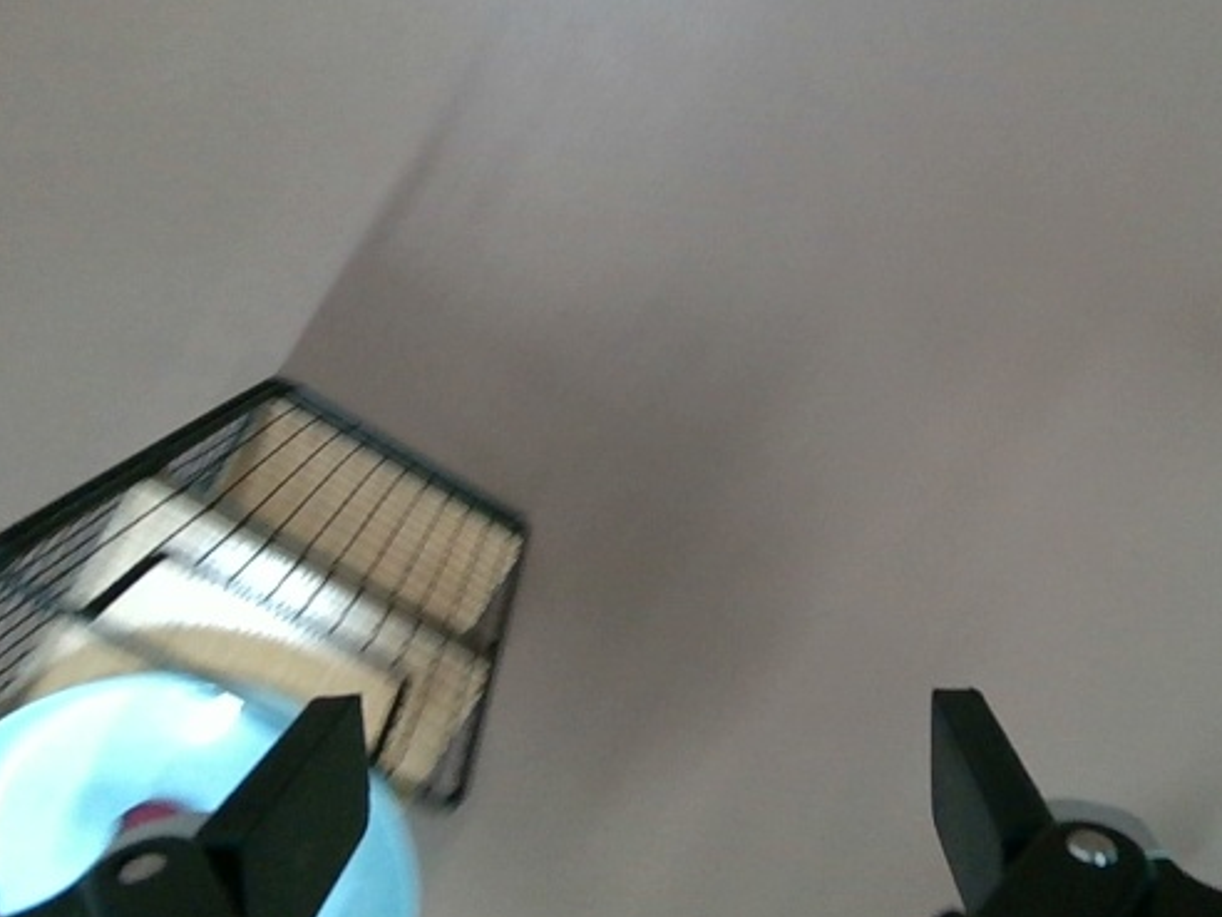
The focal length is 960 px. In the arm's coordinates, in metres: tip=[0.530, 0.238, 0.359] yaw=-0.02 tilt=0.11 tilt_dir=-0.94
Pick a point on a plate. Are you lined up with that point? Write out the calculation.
Plate: pixel (36, 803)
Spot straight below the gripper: (639, 332)
Gap right in the image ≈ -0.235 m
Gap up in the image ≈ -0.147 m
Image right, in the arm's axes = (cos(yaw), sin(yaw)) = (cos(-0.02), sin(-0.02)) = (1.000, -0.020)
Image up, in the arm's axes = (-sin(yaw), cos(yaw)) = (0.020, 1.000)
Move = gap right × image right + gap up × image up = -0.235 × (1.000, -0.020) + (-0.147) × (0.020, 1.000) = (-0.238, -0.142) m
New position = tip + move = (0.530, 0.238) + (-0.238, -0.142) = (0.292, 0.096) m
Distance to move = √((-0.238)² + (-0.142)²) = 0.277 m
Lined up (within 0.02 m)? 0.277 ≥ 0.02, so no
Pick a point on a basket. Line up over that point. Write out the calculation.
Basket: pixel (286, 530)
Spot straight below the gripper: (639, 332)
Gap right in the image ≈ -0.142 m
Gap up in the image ≈ -0.051 m
Image right, in the arm's axes = (cos(yaw), sin(yaw)) = (cos(-0.02), sin(-0.02)) = (1.000, -0.020)
Image up, in the arm's axes = (-sin(yaw), cos(yaw)) = (0.020, 1.000)
Move = gap right × image right + gap up × image up = -0.142 × (1.000, -0.020) + (-0.051) × (0.020, 1.000) = (-0.143, -0.048) m
New position = tip + move = (0.530, 0.238) + (-0.143, -0.048) = (0.387, 0.190) m
Distance to move = √((-0.143)² + (-0.048)²) = 0.151 m
Lined up already (within 0.02 m)? 0.151 ≥ 0.02, so no
